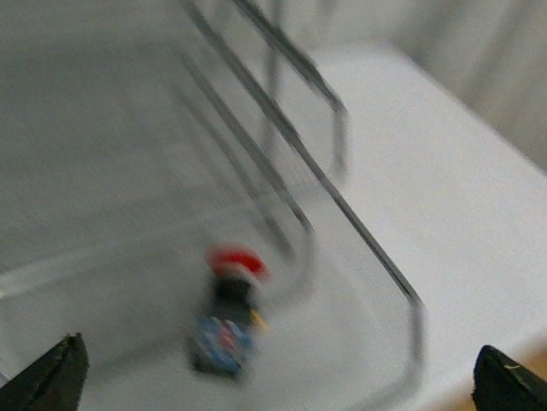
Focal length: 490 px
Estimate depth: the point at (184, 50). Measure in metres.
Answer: 0.511
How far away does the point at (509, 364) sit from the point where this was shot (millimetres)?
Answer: 92
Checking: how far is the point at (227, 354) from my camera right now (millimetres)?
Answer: 374
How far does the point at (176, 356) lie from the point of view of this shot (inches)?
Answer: 14.5
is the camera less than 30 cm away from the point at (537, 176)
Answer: no
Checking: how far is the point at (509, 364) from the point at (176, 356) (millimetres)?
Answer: 314
